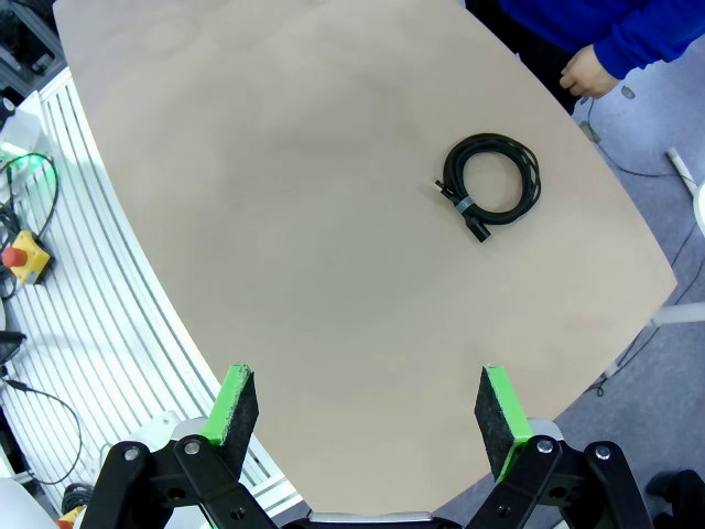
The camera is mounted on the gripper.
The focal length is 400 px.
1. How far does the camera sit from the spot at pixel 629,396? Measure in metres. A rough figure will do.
Somewhere near 1.27 m.
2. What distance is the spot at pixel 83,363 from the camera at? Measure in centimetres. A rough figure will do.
The camera is 60 cm from the spot at pixel 83,363.
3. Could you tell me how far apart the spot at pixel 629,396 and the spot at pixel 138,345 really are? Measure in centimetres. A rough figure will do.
About 165 cm, straight-line.
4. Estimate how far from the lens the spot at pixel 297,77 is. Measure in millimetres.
The depth is 504 mm.
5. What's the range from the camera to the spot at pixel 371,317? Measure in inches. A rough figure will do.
About 18 in.
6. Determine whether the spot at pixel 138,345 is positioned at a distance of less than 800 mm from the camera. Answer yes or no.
Yes
